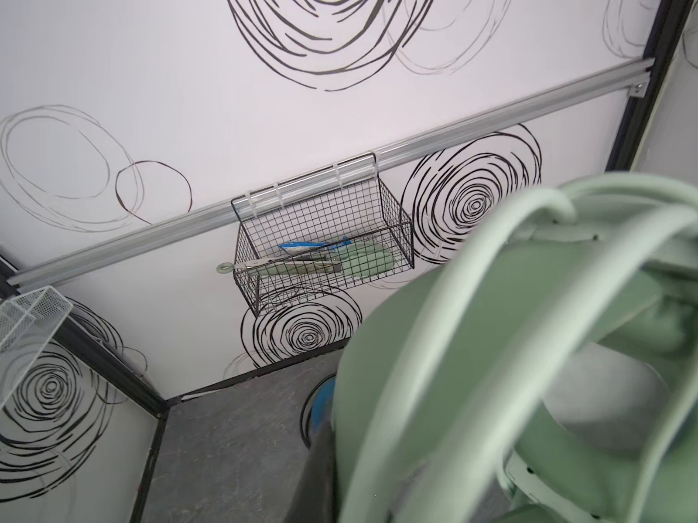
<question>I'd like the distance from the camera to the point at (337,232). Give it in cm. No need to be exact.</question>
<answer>59 centimeters</answer>
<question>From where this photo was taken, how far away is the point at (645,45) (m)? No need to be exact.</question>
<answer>0.54 meters</answer>
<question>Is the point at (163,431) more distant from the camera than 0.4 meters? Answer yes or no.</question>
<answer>yes</answer>
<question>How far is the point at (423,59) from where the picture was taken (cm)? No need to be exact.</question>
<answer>48 centimeters</answer>
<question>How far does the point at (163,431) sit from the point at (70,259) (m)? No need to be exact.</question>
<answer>0.43 meters</answer>
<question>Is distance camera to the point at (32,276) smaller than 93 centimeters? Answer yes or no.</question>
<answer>yes</answer>
